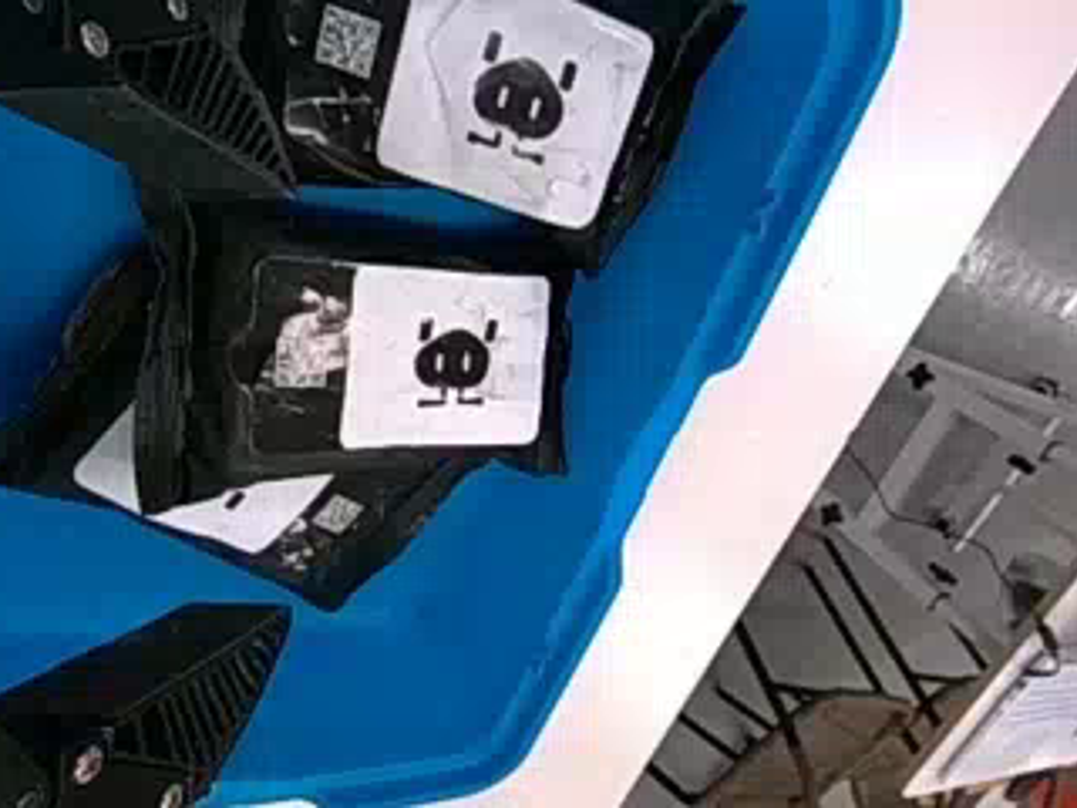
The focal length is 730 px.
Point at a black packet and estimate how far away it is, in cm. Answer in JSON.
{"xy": [254, 385], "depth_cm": 19.5}
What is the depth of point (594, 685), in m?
0.433
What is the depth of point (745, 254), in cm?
21.8
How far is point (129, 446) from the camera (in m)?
0.219
